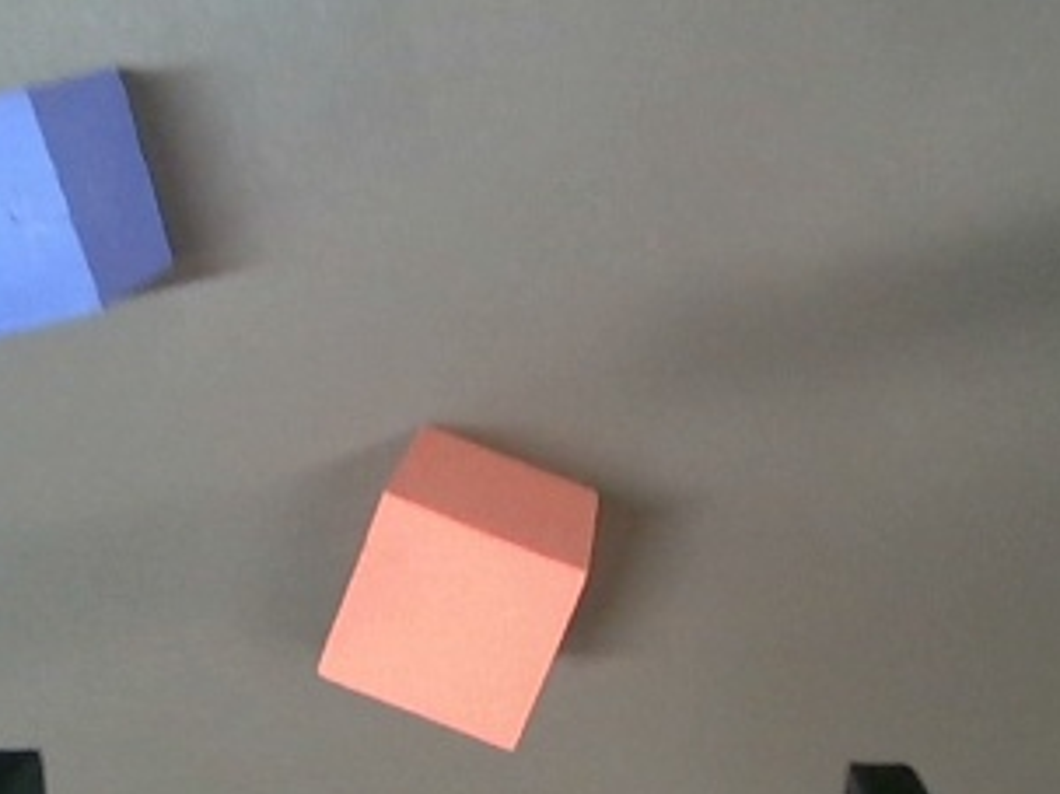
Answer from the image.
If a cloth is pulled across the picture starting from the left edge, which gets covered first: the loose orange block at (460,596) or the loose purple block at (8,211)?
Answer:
The loose purple block
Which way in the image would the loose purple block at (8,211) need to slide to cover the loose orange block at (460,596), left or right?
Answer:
Right
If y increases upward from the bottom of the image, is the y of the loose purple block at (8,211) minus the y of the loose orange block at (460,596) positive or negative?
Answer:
Positive
